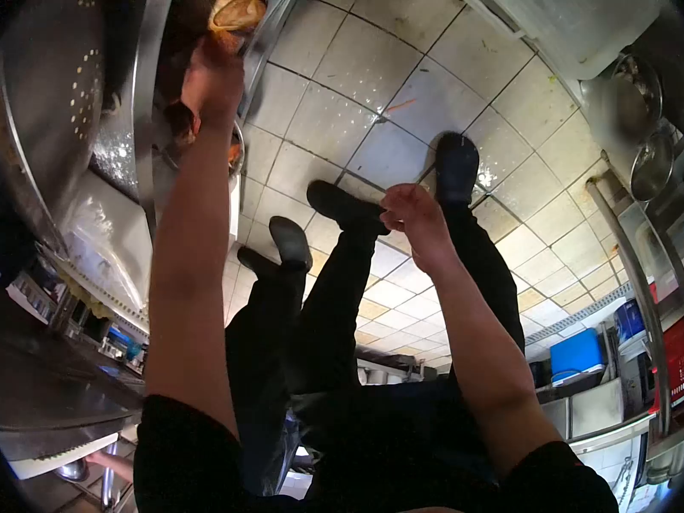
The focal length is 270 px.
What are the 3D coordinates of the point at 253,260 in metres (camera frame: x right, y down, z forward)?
(-0.398, 0.020, 1.140)

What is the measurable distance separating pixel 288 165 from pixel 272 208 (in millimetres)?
207

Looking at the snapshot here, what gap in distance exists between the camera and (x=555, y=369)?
4.385 feet

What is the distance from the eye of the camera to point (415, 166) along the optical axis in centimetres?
70.2

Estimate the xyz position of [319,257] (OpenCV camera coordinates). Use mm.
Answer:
(-93, 4, 1100)

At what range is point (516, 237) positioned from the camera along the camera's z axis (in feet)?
2.69

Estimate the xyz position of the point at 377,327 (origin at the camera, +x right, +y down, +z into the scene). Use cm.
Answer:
(21.5, 43.5, 157.0)

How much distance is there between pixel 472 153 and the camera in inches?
23.93

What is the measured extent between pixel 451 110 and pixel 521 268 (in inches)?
29.71

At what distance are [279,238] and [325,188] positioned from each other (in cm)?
31.4

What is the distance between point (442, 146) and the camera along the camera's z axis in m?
0.62

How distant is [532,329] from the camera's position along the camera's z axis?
131.5 cm

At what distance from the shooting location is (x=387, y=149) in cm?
67.6

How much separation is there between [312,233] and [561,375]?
2011 millimetres

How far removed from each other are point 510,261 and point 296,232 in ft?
2.88

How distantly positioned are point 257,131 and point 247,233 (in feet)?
1.65

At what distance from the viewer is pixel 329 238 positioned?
39.96 inches

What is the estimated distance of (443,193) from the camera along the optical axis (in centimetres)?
68.9
